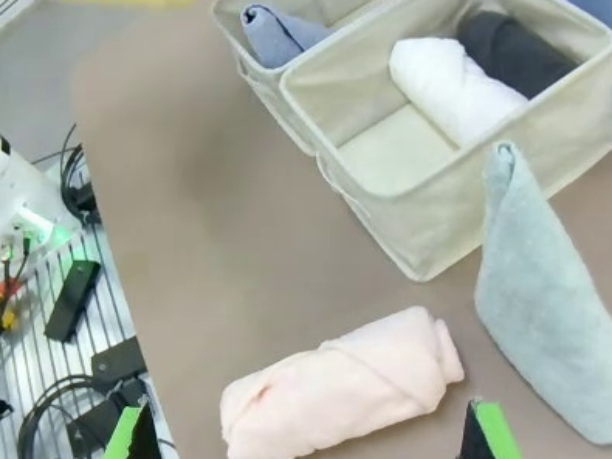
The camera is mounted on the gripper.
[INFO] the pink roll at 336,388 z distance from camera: 17.5 inches.
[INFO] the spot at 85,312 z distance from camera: 35.6 inches.
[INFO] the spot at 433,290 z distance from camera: 21.2 inches.
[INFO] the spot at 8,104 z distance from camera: 122.5 inches.
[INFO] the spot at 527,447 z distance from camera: 17.0 inches.
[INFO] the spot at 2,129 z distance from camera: 116.9 inches.
